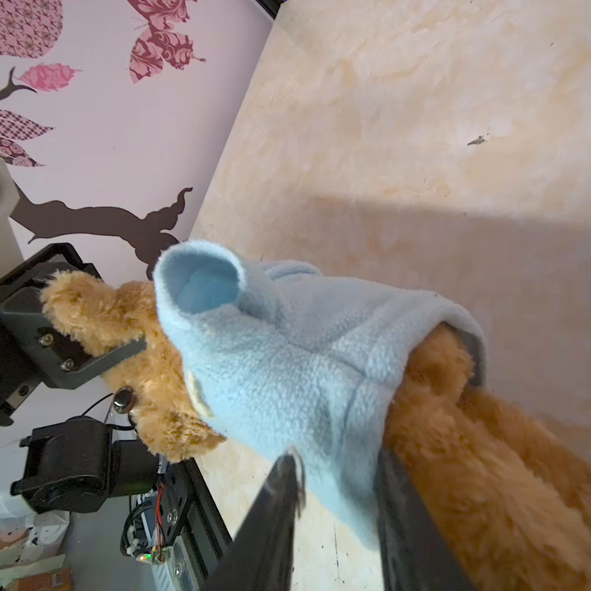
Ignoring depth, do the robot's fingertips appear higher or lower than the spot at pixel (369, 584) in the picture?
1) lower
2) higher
2
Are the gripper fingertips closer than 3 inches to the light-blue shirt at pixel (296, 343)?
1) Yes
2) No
1
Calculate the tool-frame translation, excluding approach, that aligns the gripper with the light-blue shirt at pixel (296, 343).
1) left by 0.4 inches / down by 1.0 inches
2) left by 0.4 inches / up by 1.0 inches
2
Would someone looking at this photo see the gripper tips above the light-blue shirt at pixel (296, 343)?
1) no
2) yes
1
